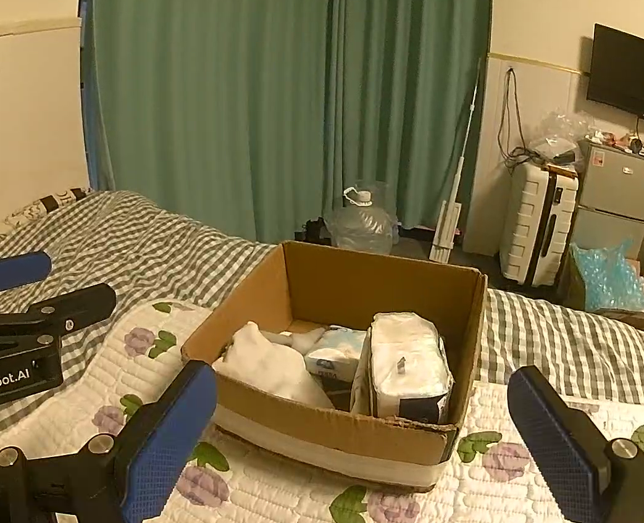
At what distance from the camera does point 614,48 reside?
1277 millimetres

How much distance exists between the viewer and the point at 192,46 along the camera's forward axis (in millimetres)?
1153

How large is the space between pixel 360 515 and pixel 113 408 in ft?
0.93

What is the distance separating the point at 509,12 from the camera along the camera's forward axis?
5.018 feet

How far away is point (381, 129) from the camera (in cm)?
216.1

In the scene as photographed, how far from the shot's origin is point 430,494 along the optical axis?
10.69 inches

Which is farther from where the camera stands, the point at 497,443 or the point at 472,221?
the point at 472,221

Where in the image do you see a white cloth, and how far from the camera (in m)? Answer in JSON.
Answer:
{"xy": [272, 360], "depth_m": 0.313}

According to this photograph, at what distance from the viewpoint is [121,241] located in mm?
661

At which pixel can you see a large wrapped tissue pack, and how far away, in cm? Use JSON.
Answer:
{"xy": [408, 364], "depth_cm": 24.1}

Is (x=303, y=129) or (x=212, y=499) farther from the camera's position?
(x=303, y=129)

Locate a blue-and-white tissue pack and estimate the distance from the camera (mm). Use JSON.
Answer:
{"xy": [334, 354], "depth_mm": 354}

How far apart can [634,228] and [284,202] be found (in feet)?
5.88

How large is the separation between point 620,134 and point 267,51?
6.075 feet

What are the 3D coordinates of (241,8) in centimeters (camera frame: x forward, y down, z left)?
(128.9, -102.4, 35.9)

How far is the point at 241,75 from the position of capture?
143.5cm

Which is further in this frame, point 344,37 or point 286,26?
point 344,37

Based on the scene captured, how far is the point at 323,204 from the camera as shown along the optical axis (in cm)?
242.6

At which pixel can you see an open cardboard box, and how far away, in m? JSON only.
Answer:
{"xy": [414, 447], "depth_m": 0.228}

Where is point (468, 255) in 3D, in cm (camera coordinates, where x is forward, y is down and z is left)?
(211.9, -3.6, -85.3)

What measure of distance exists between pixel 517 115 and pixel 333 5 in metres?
1.23
